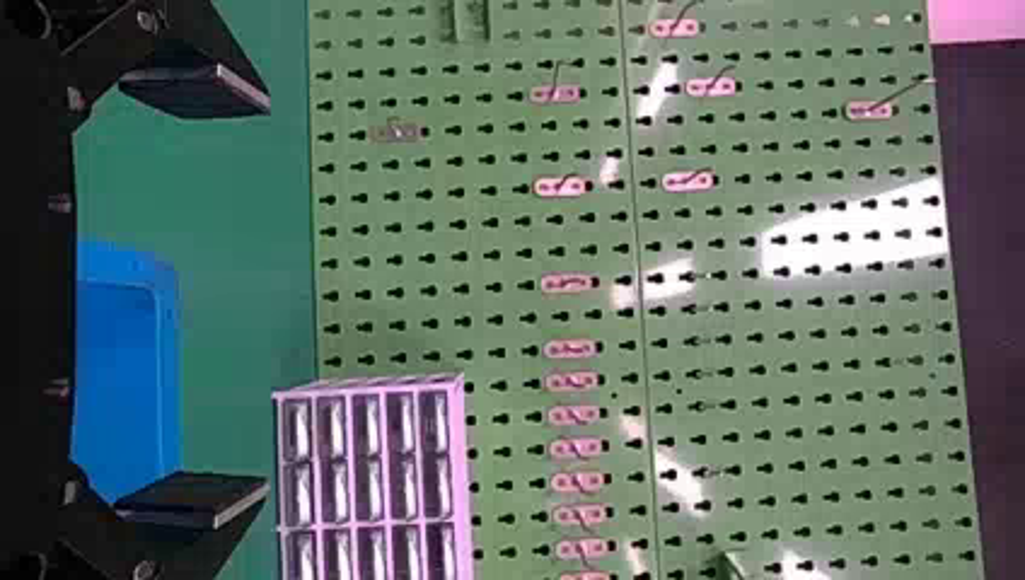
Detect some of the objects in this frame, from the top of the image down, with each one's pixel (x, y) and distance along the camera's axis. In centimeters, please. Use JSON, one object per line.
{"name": "pink pegboard hook", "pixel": [661, 27], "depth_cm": 82.9}
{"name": "pink pegboard hook", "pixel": [719, 85], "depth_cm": 82.4}
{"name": "pink pegboard hook", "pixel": [554, 93], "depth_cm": 80.9}
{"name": "pink pegboard hook", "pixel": [854, 109], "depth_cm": 82.2}
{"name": "pink pegboard hook", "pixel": [699, 180], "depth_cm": 81.3}
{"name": "pink pegboard hook", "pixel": [564, 184], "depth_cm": 80.7}
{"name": "green perforated pegboard", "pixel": [685, 267], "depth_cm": 80.5}
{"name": "pink pegboard hook", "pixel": [554, 283], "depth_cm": 80.1}
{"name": "pink pegboard hook", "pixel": [562, 349], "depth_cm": 79.6}
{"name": "pink pegboard hook", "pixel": [578, 380], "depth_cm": 79.3}
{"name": "pink pegboard hook", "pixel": [564, 416], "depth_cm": 79.0}
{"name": "blue plastic bin", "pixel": [126, 431], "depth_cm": 27.8}
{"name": "pink pegboard hook", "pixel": [566, 448], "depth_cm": 78.7}
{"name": "pink storage rack", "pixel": [373, 472], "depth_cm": 62.7}
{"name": "pink pegboard hook", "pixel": [576, 482], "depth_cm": 78.6}
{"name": "pink pegboard hook", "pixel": [569, 515], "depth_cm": 78.1}
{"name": "pink pegboard hook", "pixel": [569, 549], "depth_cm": 77.8}

